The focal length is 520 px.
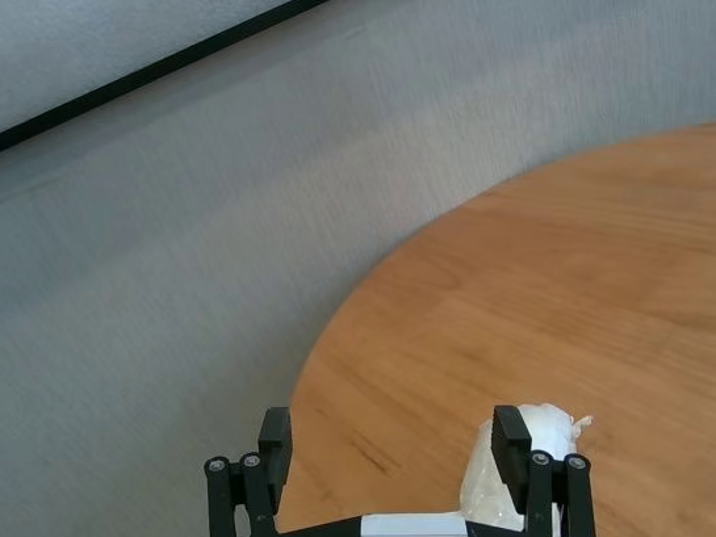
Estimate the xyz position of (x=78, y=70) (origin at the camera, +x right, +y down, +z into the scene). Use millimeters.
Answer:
(-209, -148, 384)

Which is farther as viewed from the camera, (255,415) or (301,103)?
(255,415)

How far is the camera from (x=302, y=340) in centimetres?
56.2

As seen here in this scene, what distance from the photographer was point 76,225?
442 mm

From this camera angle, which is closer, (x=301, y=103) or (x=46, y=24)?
(x=46, y=24)

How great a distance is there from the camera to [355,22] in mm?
461

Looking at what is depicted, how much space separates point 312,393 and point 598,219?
0.939 ft

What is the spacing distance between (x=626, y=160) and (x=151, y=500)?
62.2cm

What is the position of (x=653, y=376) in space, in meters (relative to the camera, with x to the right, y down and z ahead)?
(0.173, 0.063, 0.298)

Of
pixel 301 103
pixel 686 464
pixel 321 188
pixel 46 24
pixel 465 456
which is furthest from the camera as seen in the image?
pixel 321 188

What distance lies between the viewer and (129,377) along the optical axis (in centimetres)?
50.9

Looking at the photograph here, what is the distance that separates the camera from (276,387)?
57.2 centimetres

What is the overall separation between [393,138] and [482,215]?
0.12m

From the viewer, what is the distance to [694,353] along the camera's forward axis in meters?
0.30

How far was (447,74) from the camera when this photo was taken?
509mm

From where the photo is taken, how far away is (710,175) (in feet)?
1.44

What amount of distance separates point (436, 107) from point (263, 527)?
0.47 meters

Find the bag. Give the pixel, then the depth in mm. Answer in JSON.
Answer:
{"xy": [552, 423], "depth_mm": 257}
